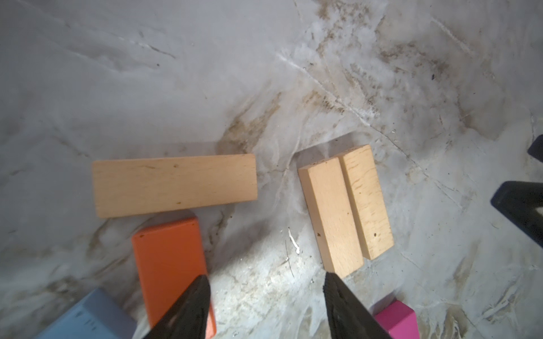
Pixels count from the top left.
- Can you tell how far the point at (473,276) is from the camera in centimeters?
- Its depth is about 20.6cm.
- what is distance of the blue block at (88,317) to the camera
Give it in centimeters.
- About 8.5cm.
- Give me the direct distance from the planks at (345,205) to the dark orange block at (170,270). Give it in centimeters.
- Somewhere around 11.0cm.
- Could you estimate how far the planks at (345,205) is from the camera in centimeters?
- 13.0cm from the camera.
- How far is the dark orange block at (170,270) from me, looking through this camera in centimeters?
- Looks like 9.5cm.
